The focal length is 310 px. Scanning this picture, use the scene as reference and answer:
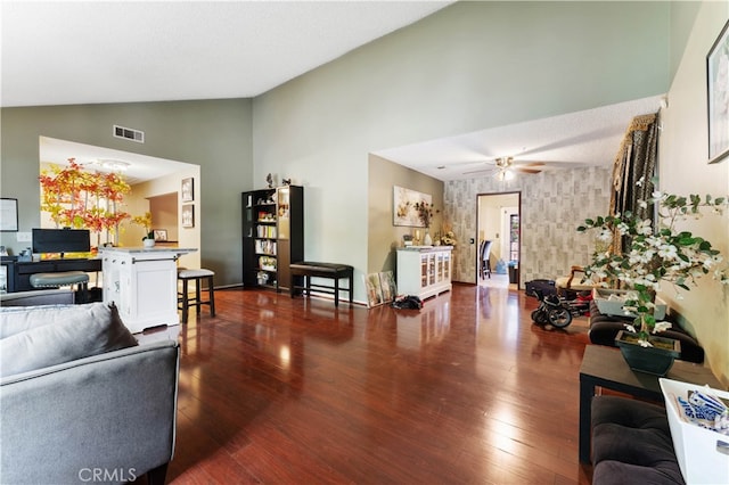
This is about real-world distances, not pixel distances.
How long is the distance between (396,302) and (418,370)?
92.8 inches

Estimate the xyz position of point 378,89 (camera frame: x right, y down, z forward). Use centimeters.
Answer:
(23, -246, 493)

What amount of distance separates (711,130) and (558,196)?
4904 mm

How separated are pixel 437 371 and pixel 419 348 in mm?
545

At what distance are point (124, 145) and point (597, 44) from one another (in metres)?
6.90

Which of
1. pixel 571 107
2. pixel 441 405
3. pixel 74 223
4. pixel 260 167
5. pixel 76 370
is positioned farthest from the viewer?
pixel 260 167

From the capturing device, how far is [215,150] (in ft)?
21.4

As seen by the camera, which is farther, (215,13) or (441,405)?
(215,13)

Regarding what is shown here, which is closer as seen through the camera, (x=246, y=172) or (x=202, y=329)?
(x=202, y=329)

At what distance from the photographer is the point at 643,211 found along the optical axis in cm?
337

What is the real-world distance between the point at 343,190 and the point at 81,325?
437cm

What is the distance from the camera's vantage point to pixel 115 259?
12.7 feet

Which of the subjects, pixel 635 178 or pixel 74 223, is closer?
pixel 635 178

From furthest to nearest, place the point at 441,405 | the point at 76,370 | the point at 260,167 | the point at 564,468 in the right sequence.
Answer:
1. the point at 260,167
2. the point at 441,405
3. the point at 564,468
4. the point at 76,370

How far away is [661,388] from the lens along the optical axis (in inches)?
50.7

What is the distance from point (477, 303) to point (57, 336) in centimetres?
529

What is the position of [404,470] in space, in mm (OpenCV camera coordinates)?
(207, 1169, 1572)

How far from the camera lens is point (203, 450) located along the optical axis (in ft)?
5.59

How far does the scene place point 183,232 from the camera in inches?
270

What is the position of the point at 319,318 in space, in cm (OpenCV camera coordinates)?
(-64, 108, 439)

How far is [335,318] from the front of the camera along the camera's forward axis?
4.40 metres

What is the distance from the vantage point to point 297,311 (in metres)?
4.75

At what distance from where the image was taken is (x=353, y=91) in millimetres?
5242
